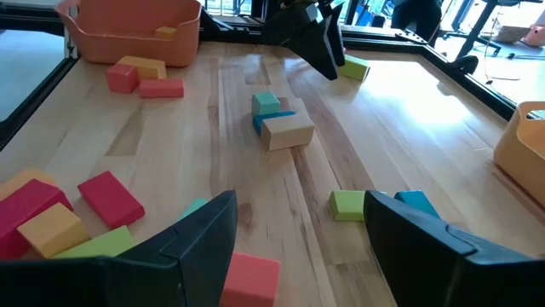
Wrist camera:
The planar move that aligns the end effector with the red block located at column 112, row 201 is 15.8 cm left and 7.0 cm down.
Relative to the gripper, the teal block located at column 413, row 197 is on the right.
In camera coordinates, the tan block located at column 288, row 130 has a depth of 33.4 cm.
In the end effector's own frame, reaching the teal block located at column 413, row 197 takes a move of 12.3 cm right, 8.2 cm down and 14.8 cm forward.
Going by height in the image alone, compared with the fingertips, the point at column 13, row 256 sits lower.
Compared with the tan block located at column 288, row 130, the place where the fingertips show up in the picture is lower.
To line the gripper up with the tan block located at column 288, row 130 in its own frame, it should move 0.1 cm right and 3.6 cm down.
